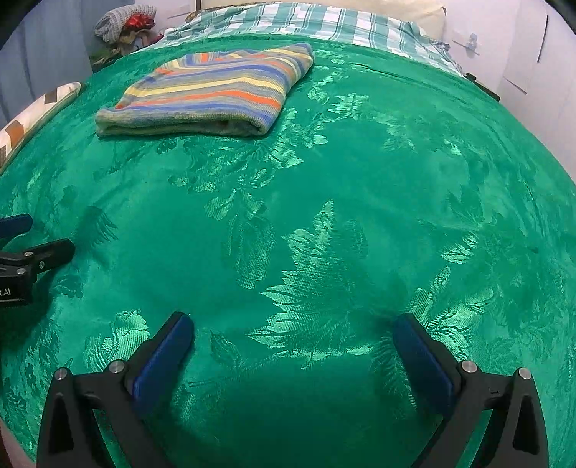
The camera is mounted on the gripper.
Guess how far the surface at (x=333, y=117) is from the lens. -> 187 millimeters
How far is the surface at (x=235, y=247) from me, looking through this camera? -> 120 millimeters
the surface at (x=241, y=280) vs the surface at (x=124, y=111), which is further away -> the surface at (x=124, y=111)
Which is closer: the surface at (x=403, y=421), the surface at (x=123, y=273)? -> the surface at (x=403, y=421)
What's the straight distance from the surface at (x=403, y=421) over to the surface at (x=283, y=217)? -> 122 millimeters
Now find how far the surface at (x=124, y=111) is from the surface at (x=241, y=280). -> 215 millimeters
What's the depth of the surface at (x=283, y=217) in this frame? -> 130 millimeters
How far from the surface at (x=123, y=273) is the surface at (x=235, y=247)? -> 71 millimeters
